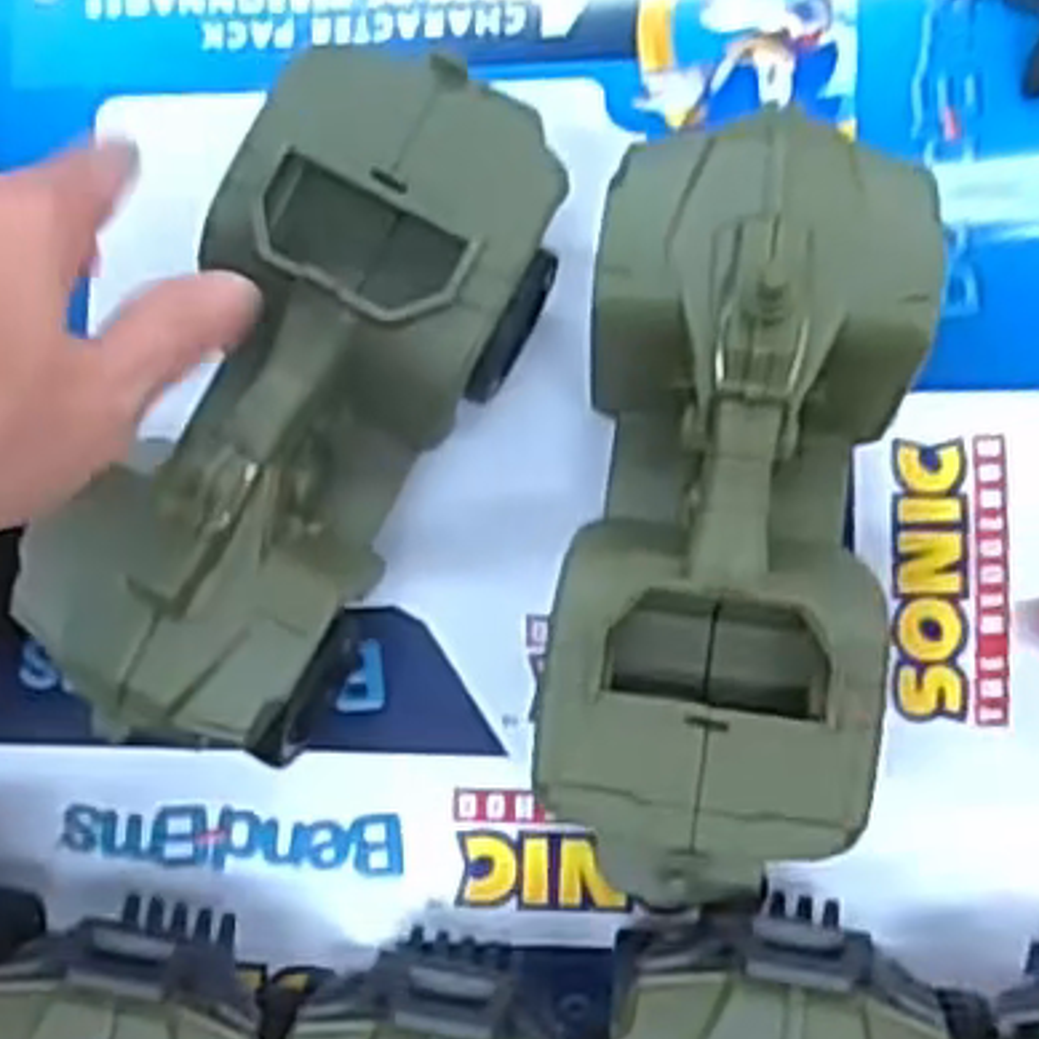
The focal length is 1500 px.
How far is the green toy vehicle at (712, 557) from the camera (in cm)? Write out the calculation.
Opposite edges: (790, 110), (682, 906)
Actual size: about 20.2 cm
Apparent size = sqrt((790 - 682)^2 + (906 - 110)^2) = 803 px
Depth = focal length * actual size / apparent size = 1500 * 20.2 / 803 = 37.7 cm
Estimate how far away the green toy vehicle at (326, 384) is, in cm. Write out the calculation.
Opposite edges: (475, 78), (111, 739)
Actual size: about 19.6 cm
Apparent size = sqrt((475 - 111)^2 + (739 - 78)^2) = 755 px
Depth = focal length * actual size / apparent size = 1500 * 19.6 / 755 = 38.9 cm
